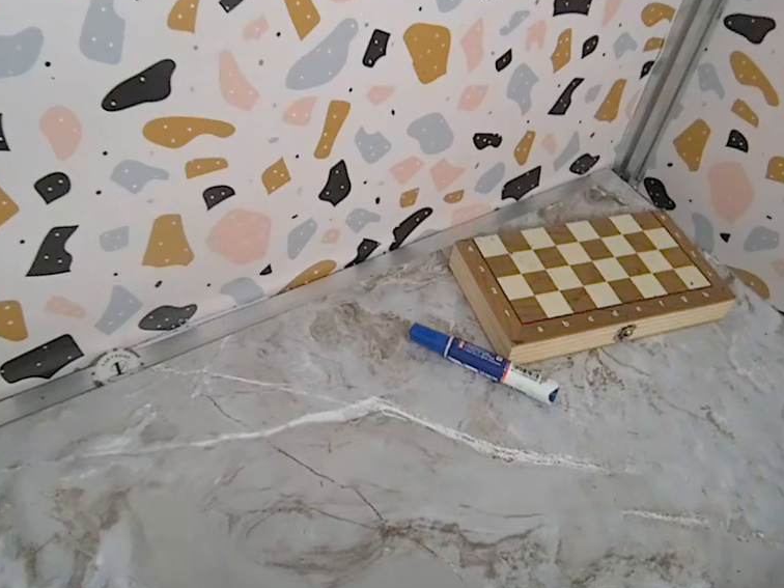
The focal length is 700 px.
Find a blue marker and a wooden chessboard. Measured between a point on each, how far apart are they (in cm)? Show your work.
Blue marker: pixel (452, 348), depth ~ 58.2 cm
Wooden chessboard: pixel (569, 288), depth ~ 62.4 cm
Gap in the image plane ~ 11.9 cm
Depth gap = 62.4 - 58.2 = 4.2 cm
Straight-line distance = sqrt(gap in the image plane**2 + depth gap**2) = sqrt(11.9**2 + 4.2**2) = 12.6 cm
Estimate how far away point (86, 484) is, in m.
0.478
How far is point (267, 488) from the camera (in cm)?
49.4
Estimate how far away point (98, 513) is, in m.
0.466
